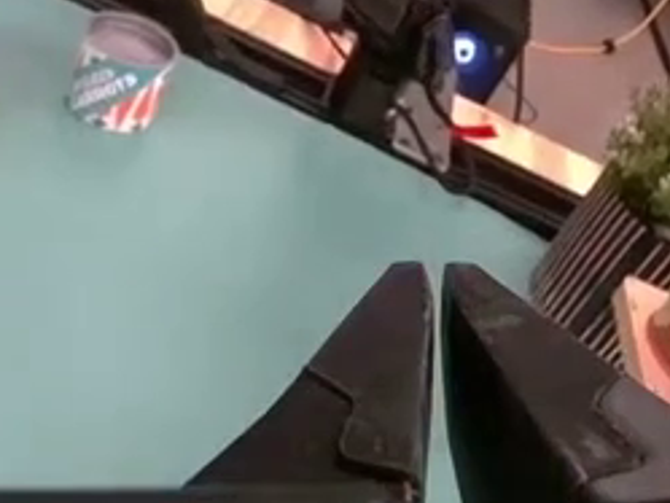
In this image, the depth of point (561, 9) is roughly 348.4 centimetres.
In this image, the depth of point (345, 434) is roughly 6.6 centimetres.
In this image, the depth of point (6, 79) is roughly 60.2 centimetres.
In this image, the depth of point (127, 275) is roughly 52.1 centimetres.
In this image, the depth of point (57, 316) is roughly 47.9 centimetres.
